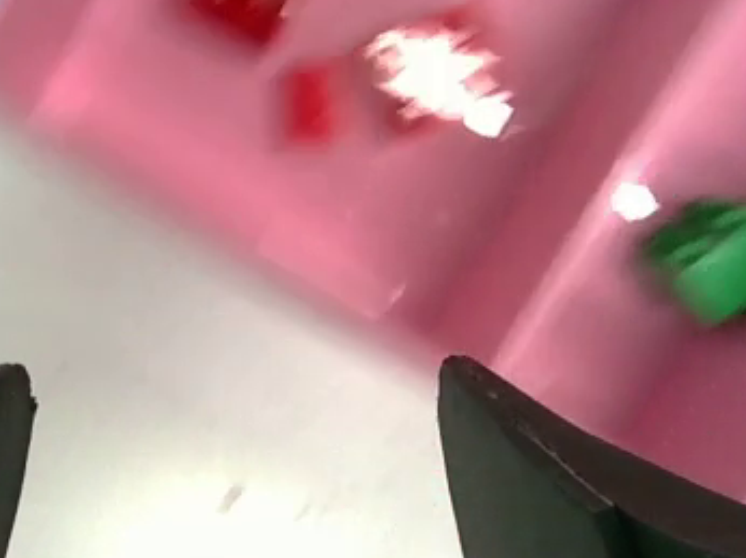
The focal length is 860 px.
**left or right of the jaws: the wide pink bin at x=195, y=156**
I'm going with left.

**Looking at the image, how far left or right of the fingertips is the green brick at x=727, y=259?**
Just about 136 mm to the right.

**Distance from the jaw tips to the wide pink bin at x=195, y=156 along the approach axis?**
I'd say 117 mm.

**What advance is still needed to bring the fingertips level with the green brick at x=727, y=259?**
73 mm from the fingertips.

